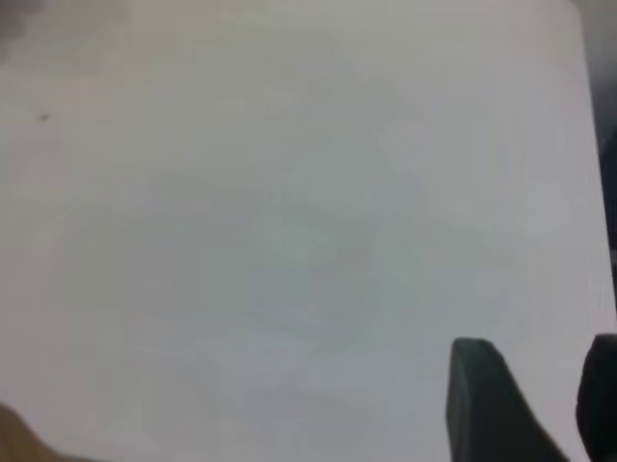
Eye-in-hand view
Which sits further from the lens, pixel column 468, row 402 or pixel column 439, row 216?

Pixel column 439, row 216.

Tell me the distance between the camera and pixel column 273, row 167. Roughly is fine.

0.52 metres.

Give me the range from the camera to pixel column 474, row 331. Roughly is fine.

0.46 metres.

How long would a straight line from pixel column 468, row 402 to pixel column 353, row 309 be? Roughly is fine.

0.36 metres.

